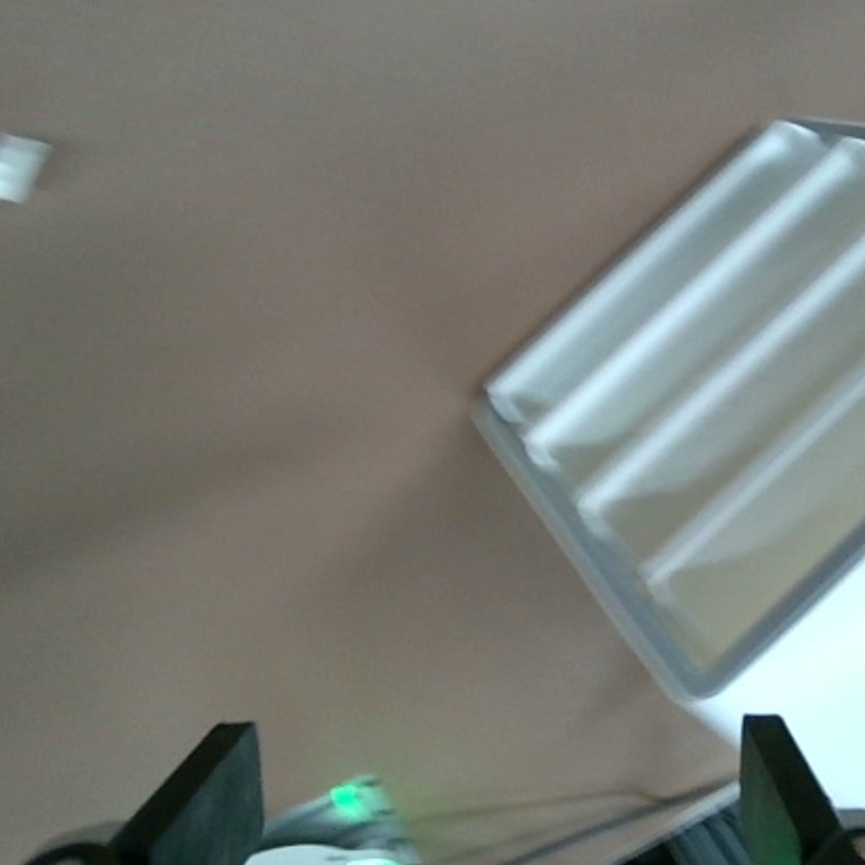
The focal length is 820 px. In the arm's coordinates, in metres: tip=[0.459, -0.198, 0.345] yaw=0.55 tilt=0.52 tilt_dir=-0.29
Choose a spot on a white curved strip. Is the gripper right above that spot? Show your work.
White curved strip: pixel (1, 175)
Spot straight below the gripper: (313, 282)
Offset right in the image ≈ -0.133 m
Offset up in the image ≈ 0.071 m
Image right, in the arm's axes = (cos(yaw), sin(yaw)) = (cos(0.55), sin(0.55)) = (0.853, 0.523)
Image up, in the arm's axes = (-sin(yaw), cos(yaw)) = (-0.523, 0.853)
Move = offset right × image right + offset up × image up = -0.133 × (0.853, 0.523) + 0.071 × (-0.523, 0.853) = (-0.151, -0.009) m
Target = tip + move = (0.459, -0.198) + (-0.151, -0.009) = (0.308, -0.207) m
Length of the move = √((-0.151)² + (-0.009)²) = 0.151 m
Lined up (within 0.02 m)? 0.151 ≥ 0.02, so no
